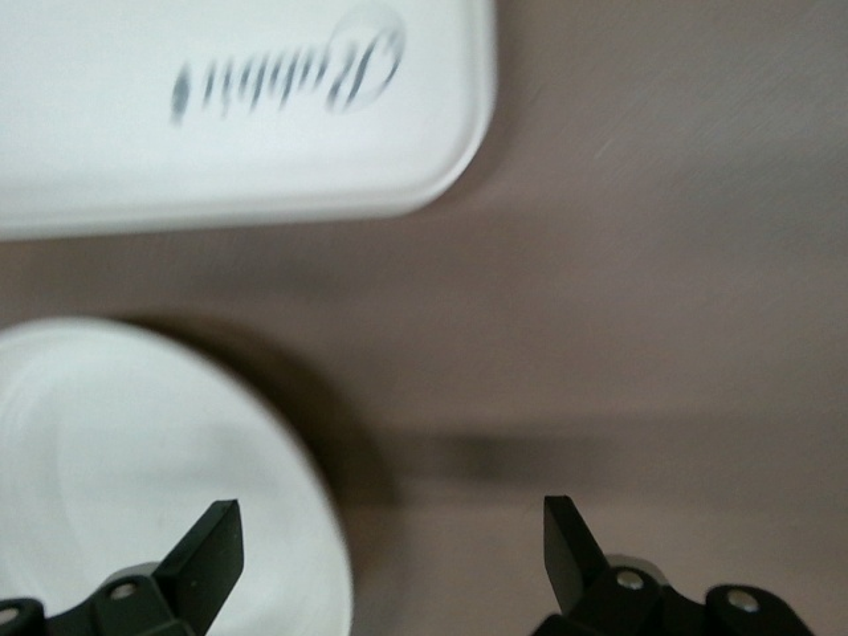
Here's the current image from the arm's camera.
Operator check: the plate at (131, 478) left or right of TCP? left
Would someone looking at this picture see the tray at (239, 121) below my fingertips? no
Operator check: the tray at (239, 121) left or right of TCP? left
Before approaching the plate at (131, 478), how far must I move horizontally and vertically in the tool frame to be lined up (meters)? left by 0.123 meters, down by 0.020 meters
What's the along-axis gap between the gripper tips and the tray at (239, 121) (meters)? ~0.029 meters
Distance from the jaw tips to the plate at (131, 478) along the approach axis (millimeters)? ~66 millimeters
